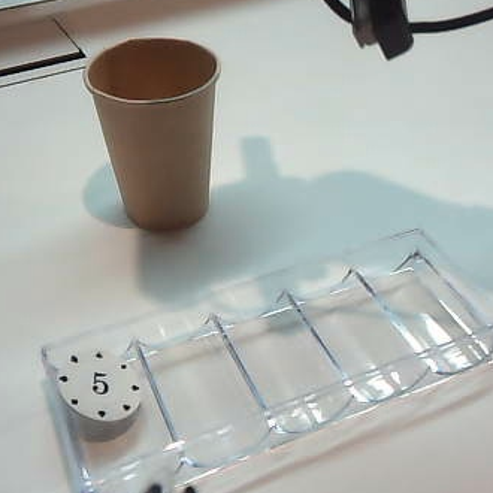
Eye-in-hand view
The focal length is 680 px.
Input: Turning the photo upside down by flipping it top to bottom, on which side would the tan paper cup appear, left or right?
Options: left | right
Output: left
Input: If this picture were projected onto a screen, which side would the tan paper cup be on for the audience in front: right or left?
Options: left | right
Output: left
